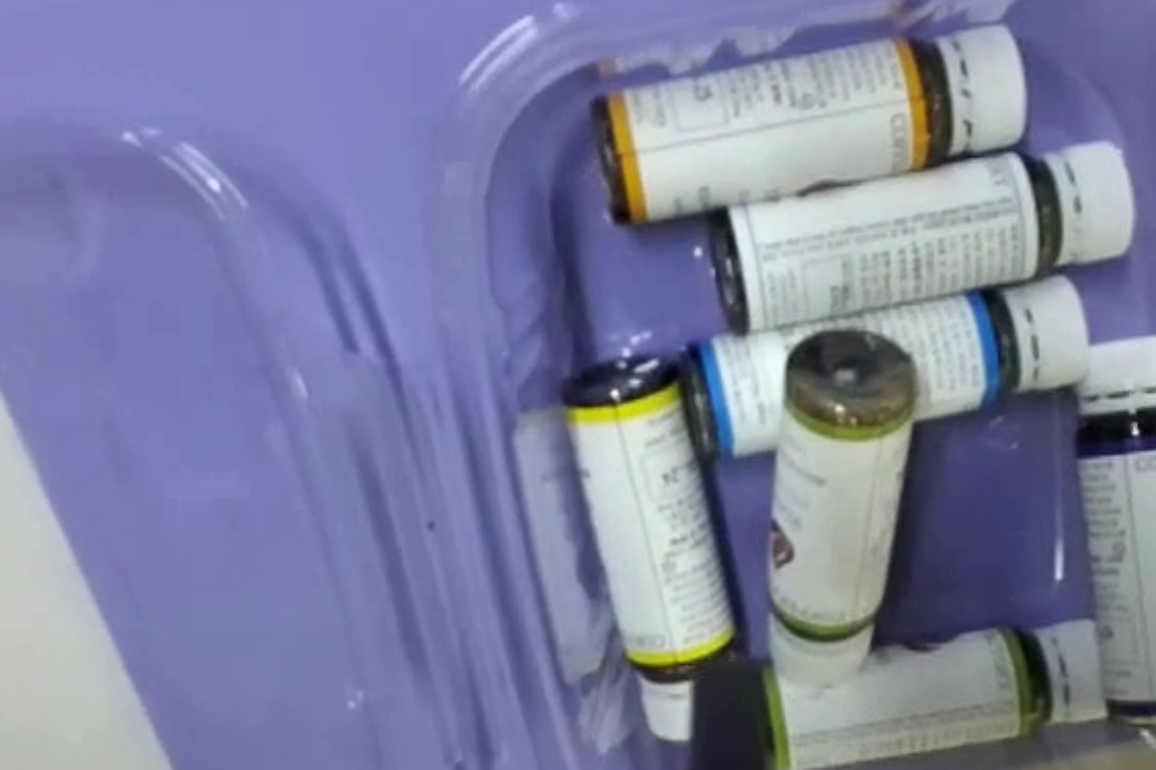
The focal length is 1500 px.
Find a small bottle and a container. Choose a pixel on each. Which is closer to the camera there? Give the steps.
Small bottle: pixel (781, 125), depth ≈ 27.2 cm
Container: pixel (126, 515), depth ≈ 31.3 cm
Comparison: 27.2 < 31.3
Closer to the camera: small bottle
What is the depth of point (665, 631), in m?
0.309
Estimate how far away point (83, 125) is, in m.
0.284
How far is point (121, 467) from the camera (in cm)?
30.9
